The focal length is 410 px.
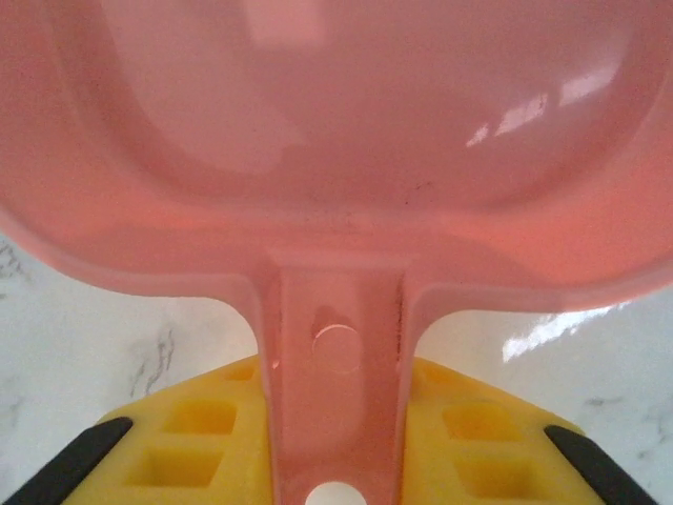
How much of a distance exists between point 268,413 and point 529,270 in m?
0.052

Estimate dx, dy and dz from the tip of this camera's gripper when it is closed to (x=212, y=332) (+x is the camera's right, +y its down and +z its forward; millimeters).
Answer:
(-32, -9, 9)

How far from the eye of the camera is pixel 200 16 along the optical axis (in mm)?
87

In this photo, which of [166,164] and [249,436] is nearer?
[249,436]

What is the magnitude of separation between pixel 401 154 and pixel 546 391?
0.212 ft

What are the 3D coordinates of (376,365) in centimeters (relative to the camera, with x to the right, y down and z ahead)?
(0.7, 1.9, 6.7)

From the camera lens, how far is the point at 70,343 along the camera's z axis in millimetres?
111

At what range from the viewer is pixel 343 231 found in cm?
8.7

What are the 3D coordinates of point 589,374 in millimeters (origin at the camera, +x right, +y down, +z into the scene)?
(58, 28, 93)

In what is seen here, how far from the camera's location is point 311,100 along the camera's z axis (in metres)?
0.089

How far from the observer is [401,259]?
0.068m

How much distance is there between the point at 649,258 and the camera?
2.55 inches

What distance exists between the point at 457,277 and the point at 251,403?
0.041 m

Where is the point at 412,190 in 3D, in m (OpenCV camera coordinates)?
(0.017, -0.013, 0.092)

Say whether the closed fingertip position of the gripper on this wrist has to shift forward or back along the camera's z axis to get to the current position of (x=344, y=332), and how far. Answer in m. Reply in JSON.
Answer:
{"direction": "back", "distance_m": 0.029}

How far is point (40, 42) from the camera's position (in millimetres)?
84

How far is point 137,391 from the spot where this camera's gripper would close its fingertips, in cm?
5.7

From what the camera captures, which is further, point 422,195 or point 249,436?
point 422,195

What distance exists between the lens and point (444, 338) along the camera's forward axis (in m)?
0.097

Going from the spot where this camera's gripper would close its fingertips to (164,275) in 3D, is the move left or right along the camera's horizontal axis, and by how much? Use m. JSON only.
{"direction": "left", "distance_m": 0.028}

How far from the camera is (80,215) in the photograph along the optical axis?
7.9 cm

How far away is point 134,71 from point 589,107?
0.098m

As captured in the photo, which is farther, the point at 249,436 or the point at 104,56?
the point at 104,56

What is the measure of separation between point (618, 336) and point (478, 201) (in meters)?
0.044
